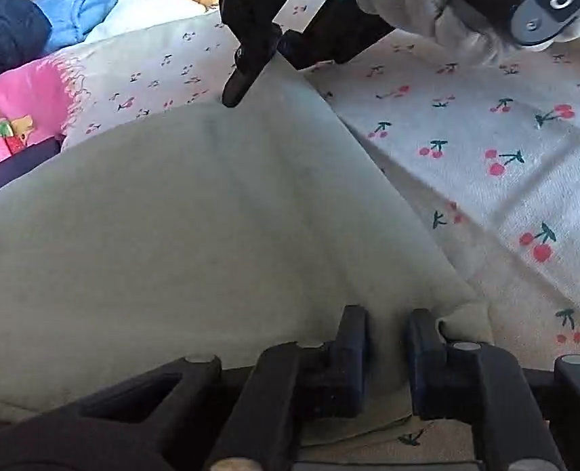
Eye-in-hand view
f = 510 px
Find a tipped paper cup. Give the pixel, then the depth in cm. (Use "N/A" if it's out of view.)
N/A
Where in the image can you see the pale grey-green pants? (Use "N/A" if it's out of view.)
162,222
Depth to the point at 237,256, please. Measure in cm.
17.8
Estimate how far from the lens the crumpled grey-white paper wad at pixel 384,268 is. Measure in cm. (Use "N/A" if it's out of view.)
N/A
